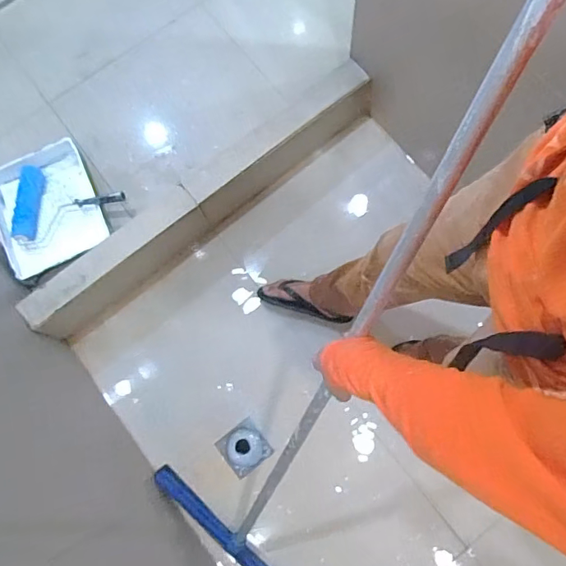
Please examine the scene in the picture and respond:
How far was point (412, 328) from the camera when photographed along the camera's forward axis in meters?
1.30

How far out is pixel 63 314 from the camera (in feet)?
4.19

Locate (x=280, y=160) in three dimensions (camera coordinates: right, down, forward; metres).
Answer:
(-0.007, -0.342, 1.386)

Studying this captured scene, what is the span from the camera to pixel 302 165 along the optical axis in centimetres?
145.2

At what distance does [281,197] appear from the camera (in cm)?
144.9

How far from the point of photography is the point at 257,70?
1539 mm

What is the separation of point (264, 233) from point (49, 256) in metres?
0.60

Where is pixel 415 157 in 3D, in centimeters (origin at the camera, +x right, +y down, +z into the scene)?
(38.3, -36.4, 142.7)

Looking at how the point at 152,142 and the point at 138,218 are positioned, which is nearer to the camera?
the point at 138,218

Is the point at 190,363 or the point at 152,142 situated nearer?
the point at 190,363

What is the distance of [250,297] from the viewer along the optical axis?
1.38 metres

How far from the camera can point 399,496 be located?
1293mm

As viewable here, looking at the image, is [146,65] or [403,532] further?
[146,65]

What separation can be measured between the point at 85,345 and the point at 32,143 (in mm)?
657

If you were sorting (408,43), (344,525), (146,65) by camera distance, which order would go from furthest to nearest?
(146,65) → (408,43) → (344,525)

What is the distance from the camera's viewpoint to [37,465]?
1167mm

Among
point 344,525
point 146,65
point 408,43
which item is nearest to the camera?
point 344,525

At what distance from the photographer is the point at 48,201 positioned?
4.664ft

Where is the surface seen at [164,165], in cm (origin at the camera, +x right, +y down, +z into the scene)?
(-35.5, -35.3, 149.6)

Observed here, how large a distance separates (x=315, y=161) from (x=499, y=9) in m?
0.63

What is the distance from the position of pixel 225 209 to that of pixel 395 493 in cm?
89.4

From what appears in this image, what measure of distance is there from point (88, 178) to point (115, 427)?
0.73 metres

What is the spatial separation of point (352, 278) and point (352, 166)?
46.1cm
